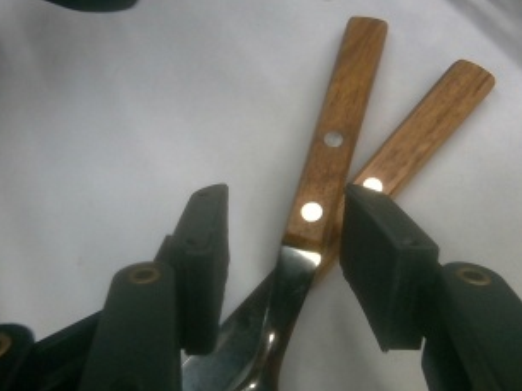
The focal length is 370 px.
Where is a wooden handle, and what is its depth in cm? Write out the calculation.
Position in the image: (316, 202)
Edge pixels: (317, 128), (355, 139)
Span in the image = sqrt((355 - 317)^2 + (139 - 128)^2) = 40 px
Actual span: about 1.3 cm
Depth = focal length * actual span / span in the image = 370 * 1.3 / 40 = 12.0 cm
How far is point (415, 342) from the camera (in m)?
0.072
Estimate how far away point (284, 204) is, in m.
0.133
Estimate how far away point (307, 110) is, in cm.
14.4
